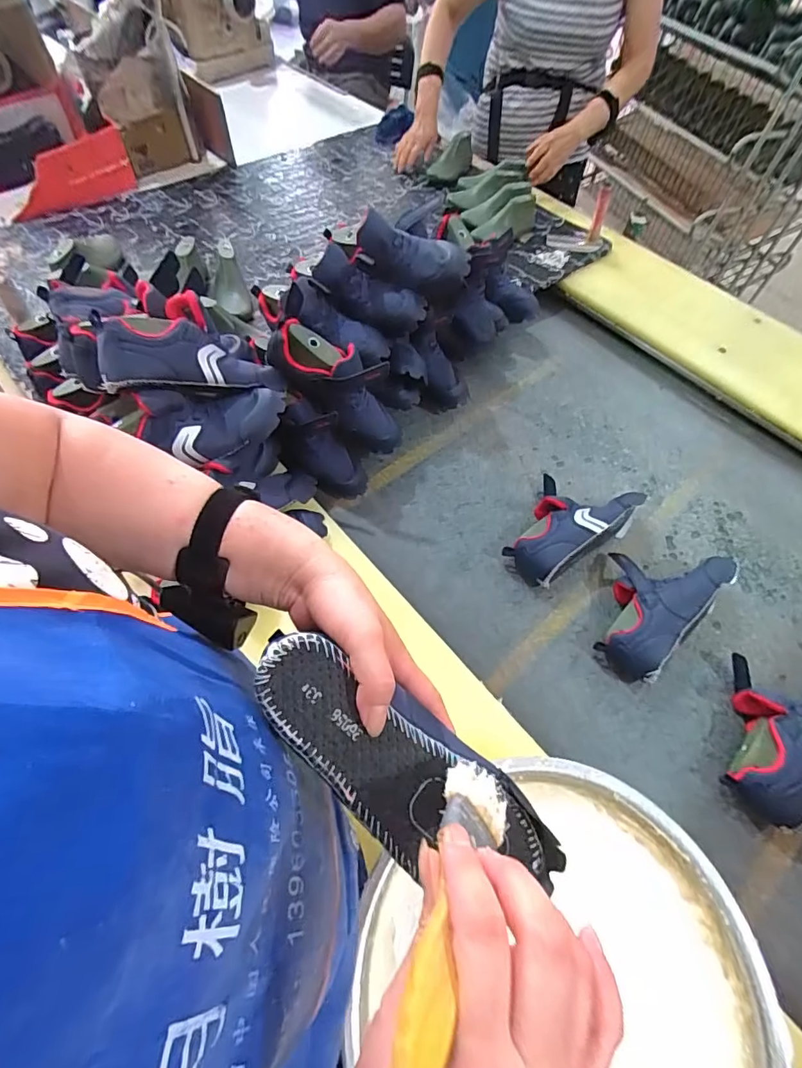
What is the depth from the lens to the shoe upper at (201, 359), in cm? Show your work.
Opposite edges: (99, 371), (273, 368)
Real span across the view ≈ 21.3 cm
Apparent span = √((273 - 99)² + (371 - 368)²) = 174 px
Focal length ≈ 490 px
Depth = focal length · real span / apparent span = 490 · 21.3 / 174 = 60.0 cm
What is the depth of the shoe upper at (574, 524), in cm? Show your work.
Opposite edges: (502, 555), (646, 496)
Real span across the view ≈ 23.9 cm
Apparent span = √((646 - 502)² + (555 - 496)²) = 156 px
Depth = focal length · real span / apparent span = 490 · 23.9 / 156 = 75.1 cm
